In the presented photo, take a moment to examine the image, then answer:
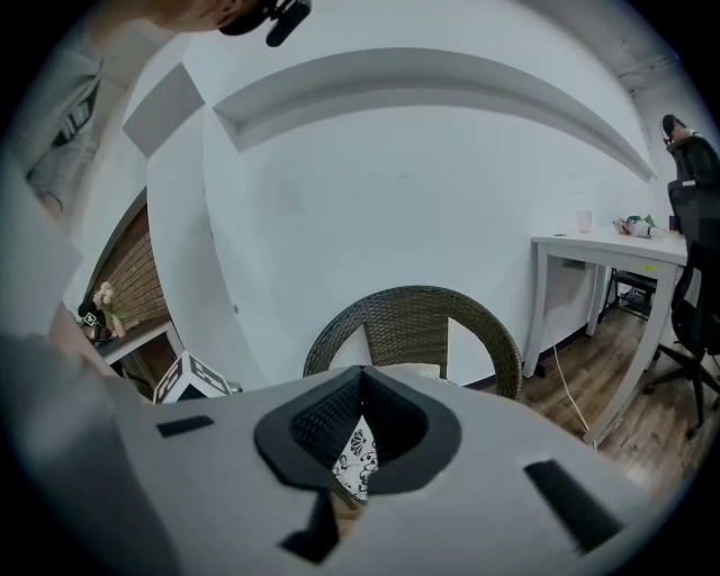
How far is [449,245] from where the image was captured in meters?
0.567

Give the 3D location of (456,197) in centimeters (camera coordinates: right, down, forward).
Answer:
(34.0, -31.0, 52.8)

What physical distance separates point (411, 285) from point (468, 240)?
0.905ft

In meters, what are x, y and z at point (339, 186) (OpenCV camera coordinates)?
(-0.078, -0.335, 0.537)

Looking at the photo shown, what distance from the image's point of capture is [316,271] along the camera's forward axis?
604 mm

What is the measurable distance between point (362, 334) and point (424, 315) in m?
0.240

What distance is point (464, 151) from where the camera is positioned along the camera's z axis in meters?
0.485

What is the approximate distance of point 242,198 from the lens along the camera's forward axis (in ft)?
1.768

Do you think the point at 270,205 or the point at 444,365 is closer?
the point at 444,365

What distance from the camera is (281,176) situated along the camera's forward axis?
531 millimetres

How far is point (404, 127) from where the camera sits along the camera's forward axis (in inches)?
18.82

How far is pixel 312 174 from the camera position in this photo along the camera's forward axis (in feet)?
1.737

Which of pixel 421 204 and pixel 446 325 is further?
pixel 421 204

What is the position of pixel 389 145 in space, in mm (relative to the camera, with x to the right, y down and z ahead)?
(98, -485, 498)

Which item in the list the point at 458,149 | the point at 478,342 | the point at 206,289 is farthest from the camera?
the point at 478,342

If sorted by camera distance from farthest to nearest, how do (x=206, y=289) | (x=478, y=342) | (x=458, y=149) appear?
(x=478, y=342) → (x=458, y=149) → (x=206, y=289)

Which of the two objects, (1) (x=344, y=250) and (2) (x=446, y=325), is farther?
(1) (x=344, y=250)

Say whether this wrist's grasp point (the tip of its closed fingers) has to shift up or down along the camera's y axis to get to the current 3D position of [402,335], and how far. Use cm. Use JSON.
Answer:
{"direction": "down", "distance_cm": 12.5}

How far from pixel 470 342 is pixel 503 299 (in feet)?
0.767

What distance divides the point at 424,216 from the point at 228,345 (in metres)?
0.807

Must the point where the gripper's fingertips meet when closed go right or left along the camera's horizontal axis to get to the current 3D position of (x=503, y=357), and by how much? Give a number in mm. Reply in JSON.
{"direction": "right", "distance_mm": 338}

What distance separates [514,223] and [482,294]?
0.328 m

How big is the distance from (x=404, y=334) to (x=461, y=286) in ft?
0.963

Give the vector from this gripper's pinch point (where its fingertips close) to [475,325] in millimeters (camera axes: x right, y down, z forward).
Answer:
(317, 63, 301)

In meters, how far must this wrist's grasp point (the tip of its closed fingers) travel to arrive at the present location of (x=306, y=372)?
0.420

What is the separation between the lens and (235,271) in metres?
0.476

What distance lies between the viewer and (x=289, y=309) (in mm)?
640
